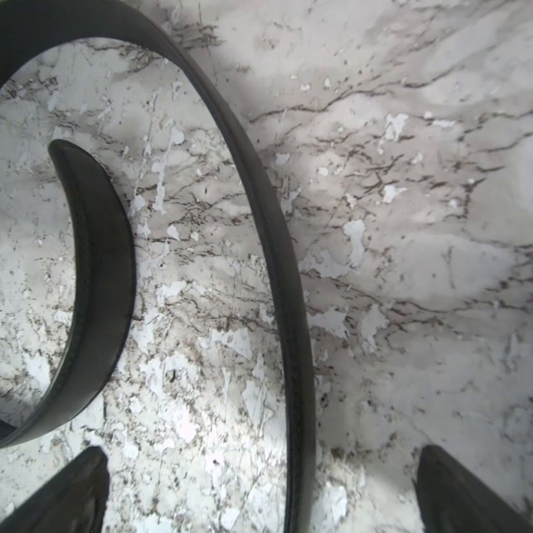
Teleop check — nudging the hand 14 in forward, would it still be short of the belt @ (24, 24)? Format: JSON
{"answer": false}

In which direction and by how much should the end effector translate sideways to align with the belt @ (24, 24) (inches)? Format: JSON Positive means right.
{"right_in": -5.8}

